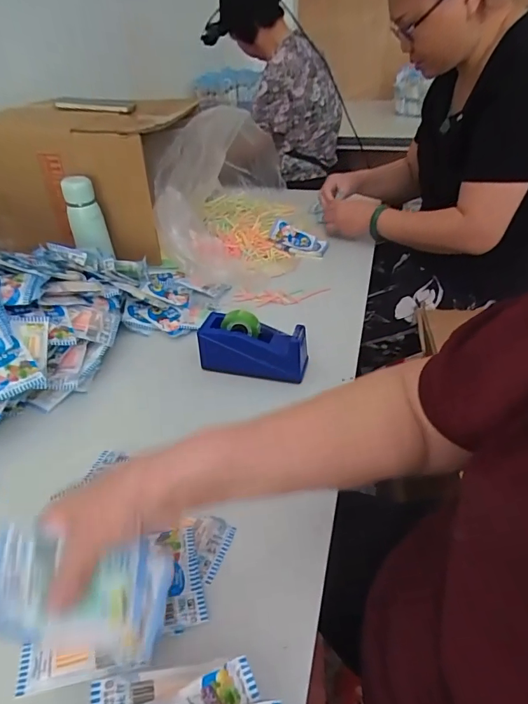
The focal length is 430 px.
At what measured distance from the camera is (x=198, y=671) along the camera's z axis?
0.287 m

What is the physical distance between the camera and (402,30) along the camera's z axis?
2.489 ft

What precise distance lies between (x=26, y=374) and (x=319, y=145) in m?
1.368

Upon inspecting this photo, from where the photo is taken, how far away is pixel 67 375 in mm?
568

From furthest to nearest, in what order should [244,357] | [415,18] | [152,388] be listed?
1. [415,18]
2. [152,388]
3. [244,357]

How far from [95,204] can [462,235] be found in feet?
2.221

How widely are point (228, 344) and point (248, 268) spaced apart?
1.034ft

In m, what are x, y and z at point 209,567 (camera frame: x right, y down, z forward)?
(-0.051, 0.202, 0.381)

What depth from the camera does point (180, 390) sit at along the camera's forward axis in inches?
26.17

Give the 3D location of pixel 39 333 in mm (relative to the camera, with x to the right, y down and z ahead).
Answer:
(-297, -22, 562)

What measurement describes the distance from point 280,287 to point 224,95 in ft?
5.074

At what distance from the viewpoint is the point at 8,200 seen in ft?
2.961

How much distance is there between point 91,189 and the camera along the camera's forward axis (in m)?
0.783

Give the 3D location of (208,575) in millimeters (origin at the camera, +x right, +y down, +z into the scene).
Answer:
(-51, 207, 376)

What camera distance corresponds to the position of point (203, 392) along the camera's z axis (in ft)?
2.224

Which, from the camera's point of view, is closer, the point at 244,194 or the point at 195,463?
the point at 195,463

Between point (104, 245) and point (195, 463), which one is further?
point (104, 245)

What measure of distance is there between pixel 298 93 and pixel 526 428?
144.6 cm

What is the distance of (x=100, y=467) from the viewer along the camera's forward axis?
1.557 ft

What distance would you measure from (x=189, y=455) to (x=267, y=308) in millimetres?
476

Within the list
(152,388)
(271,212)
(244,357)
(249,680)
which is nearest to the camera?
(249,680)

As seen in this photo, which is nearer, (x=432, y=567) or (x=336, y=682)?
(x=432, y=567)

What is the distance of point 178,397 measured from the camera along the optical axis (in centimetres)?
66.4
